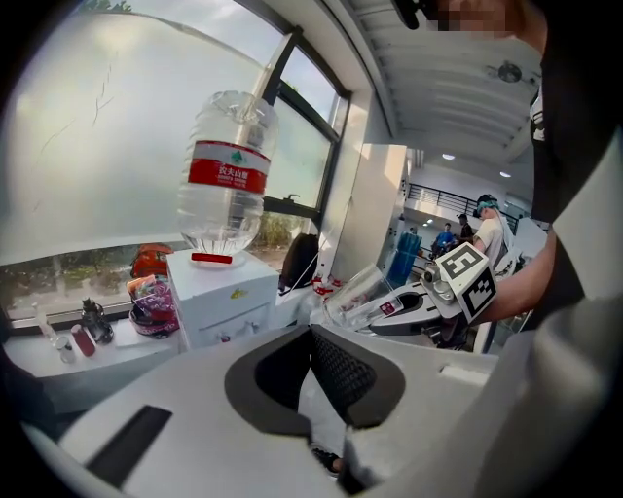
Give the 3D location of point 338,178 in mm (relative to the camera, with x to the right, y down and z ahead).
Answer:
(296, -742, 1432)

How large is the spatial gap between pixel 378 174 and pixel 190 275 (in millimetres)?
1497

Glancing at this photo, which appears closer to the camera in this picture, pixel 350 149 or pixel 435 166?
pixel 350 149

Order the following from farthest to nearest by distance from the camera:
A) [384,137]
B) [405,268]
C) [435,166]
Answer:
[435,166], [405,268], [384,137]

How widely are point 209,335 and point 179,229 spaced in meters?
0.298

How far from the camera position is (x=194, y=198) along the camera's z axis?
0.282 meters

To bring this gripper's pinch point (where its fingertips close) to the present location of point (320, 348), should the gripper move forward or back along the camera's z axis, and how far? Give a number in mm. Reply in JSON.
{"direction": "back", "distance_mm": 21}

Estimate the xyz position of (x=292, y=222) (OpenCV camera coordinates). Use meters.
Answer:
(-0.177, -0.276, 1.468)

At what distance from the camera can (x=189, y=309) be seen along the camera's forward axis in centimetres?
26.1

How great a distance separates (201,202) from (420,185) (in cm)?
768.6

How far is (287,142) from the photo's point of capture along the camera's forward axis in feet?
3.211

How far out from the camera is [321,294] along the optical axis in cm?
112.1

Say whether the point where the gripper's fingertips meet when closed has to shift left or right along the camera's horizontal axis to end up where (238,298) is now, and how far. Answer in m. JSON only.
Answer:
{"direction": "left", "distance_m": 0.201}

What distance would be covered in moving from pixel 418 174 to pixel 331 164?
6.436 metres

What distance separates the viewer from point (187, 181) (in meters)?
0.271

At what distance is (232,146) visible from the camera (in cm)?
26.9

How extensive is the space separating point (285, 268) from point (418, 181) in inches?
281.47

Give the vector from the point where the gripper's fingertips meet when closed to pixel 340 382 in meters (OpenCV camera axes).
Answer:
(0.009, 0.022, -0.045)

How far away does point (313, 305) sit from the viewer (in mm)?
1083

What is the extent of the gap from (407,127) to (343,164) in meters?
1.853

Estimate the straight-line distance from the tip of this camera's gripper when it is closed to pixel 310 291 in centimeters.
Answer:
115.9

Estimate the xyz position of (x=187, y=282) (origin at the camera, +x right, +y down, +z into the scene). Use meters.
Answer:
(-0.300, 0.082, 0.294)

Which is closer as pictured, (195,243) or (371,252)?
(195,243)

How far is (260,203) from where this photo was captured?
1.344 feet

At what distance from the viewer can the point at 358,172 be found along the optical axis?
51.56 inches

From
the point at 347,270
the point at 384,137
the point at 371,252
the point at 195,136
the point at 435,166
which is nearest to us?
the point at 195,136

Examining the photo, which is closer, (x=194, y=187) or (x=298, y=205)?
(x=194, y=187)
